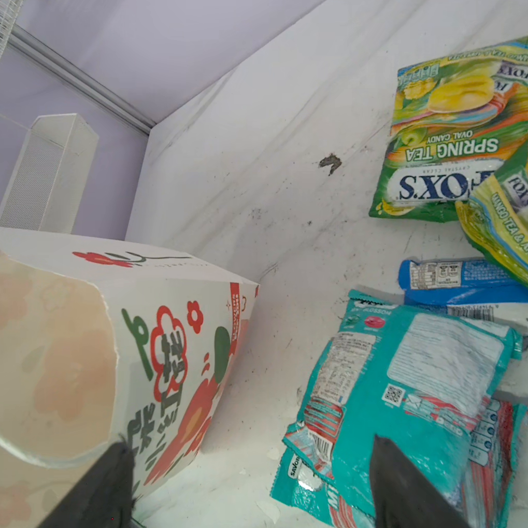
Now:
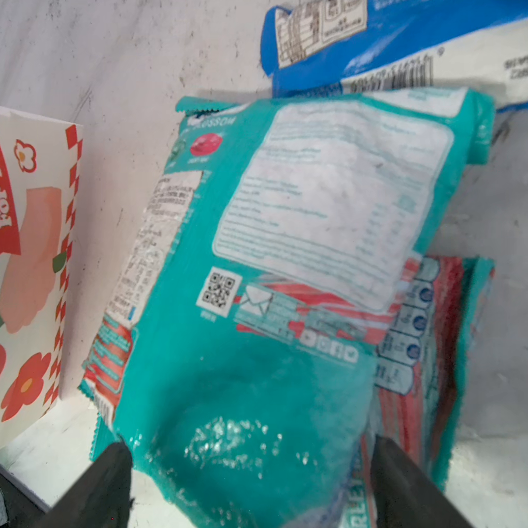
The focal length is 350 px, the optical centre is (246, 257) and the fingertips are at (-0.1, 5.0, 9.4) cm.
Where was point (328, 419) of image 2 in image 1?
[448, 461]
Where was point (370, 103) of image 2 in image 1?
[464, 323]
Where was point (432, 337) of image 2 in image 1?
[498, 439]
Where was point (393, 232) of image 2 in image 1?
[477, 383]
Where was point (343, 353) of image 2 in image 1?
[455, 430]
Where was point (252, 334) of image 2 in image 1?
[412, 416]
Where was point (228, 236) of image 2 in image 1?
[395, 370]
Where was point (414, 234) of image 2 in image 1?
[486, 386]
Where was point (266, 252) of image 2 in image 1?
[417, 381]
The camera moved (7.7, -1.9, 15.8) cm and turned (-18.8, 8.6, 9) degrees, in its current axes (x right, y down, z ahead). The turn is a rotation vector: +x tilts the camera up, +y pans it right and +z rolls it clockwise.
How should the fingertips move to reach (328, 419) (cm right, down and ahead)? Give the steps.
In image 1: (448, 461)
Lens distortion: small, but non-square pixels can throw off triangulation
Depth: about 8.6 cm
Right of the camera: about 2.0 cm
Down from the camera: about 3.7 cm
Offset = (right, down, depth) - fingertips = (2.0, 3.7, 8.6) - (-0.1, 5.0, 9.4) = (2.1, -1.3, -0.8) cm
Is that point where the fingertips would close? maybe
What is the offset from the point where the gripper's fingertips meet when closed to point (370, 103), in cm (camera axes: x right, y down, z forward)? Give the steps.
In image 1: (464, 323)
Lens distortion: small, but non-square pixels can throw off triangulation
Depth: about 10.8 cm
Right of the camera: about 3.9 cm
Down from the camera: about -4.4 cm
Offset = (right, down, depth) - fingertips = (3.9, -4.4, 10.8) - (-0.1, 5.0, 9.4) = (4.0, -9.4, 1.4) cm
Is that point where the fingertips would close? no
